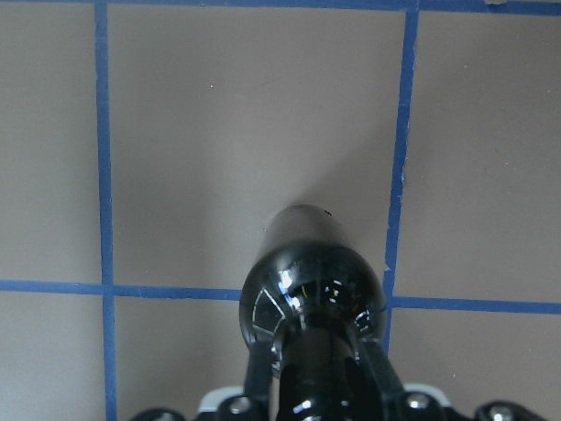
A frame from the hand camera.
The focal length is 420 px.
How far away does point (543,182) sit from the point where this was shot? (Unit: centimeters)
34
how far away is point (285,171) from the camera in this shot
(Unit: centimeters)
35
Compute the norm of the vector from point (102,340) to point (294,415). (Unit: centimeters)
32
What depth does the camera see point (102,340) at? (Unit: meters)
0.38
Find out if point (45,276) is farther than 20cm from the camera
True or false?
true
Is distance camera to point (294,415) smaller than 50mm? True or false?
false
